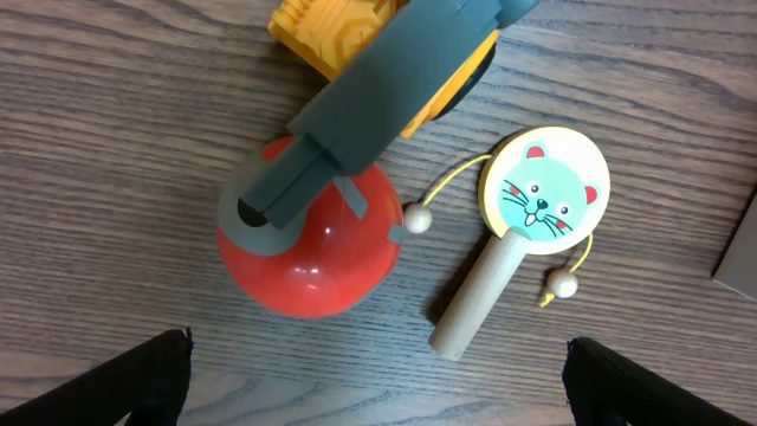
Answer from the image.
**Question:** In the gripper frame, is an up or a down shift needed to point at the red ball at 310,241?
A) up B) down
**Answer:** A)

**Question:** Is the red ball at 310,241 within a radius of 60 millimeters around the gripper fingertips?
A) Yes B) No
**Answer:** A)

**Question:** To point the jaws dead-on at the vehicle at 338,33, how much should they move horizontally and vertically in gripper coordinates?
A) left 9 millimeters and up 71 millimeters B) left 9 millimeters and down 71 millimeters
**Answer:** A)

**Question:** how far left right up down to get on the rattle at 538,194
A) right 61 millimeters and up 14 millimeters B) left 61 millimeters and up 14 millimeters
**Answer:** A)

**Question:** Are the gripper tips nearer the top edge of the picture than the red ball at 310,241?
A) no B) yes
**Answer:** A)

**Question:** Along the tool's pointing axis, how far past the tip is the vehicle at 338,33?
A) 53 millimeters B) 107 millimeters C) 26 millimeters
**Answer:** C)

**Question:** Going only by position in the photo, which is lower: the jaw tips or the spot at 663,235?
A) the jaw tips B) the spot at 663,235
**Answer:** A)

